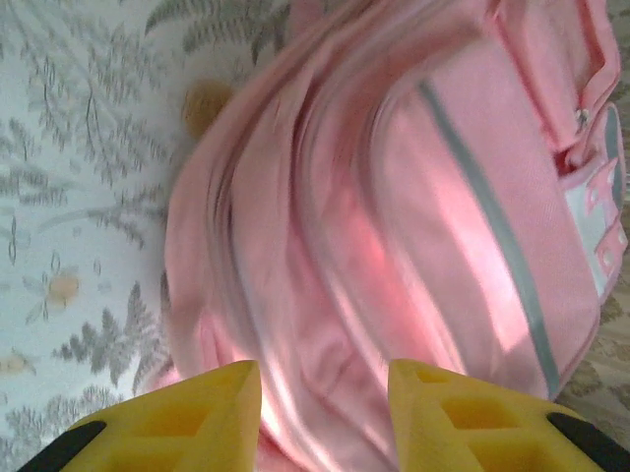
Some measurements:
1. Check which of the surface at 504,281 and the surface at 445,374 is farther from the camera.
The surface at 504,281 is the farther one.
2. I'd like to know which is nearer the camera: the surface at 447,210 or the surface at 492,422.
It's the surface at 492,422.
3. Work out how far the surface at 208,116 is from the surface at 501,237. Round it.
Straight line: 19 centimeters.
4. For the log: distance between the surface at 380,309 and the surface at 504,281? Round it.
Looks like 8 centimeters.
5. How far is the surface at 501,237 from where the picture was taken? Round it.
I'd say 21 centimeters.
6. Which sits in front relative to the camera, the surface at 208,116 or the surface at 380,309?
The surface at 380,309 is closer.
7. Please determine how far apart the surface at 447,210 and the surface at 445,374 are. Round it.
13 centimeters
